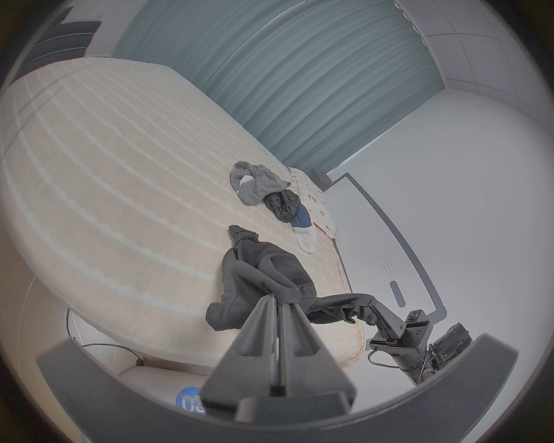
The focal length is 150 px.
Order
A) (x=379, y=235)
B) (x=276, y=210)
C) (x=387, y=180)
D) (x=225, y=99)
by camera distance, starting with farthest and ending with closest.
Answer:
(x=225, y=99)
(x=387, y=180)
(x=379, y=235)
(x=276, y=210)

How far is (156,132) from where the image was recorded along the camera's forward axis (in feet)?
1.164

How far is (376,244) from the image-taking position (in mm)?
847

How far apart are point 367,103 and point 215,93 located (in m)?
1.617

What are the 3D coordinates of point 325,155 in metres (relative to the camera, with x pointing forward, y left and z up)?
(1.657, -0.592, 0.792)

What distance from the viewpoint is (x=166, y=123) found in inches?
16.11

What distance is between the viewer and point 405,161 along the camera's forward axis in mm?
993

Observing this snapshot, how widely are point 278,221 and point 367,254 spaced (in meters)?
0.649

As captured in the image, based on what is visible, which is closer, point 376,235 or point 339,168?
point 376,235

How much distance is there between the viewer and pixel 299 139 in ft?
5.006

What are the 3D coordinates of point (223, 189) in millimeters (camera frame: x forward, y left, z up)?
(477, 177, 106)

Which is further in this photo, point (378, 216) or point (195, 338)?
point (378, 216)

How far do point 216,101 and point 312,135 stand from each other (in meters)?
1.087

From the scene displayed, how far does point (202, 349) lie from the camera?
0.190 metres

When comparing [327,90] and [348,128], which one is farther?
[348,128]

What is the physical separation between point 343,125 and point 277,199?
1439 millimetres

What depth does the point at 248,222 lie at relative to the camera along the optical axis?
1.604 ft

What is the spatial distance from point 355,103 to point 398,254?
5.103 ft

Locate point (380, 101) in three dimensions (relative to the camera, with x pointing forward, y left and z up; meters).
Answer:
(1.171, -1.169, 1.332)

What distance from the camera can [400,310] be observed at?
0.534 metres

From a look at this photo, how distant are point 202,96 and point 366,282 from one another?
5.673 feet

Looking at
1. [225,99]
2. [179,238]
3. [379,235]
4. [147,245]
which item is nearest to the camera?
[147,245]

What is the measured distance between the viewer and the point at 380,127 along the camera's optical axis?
1.368 meters
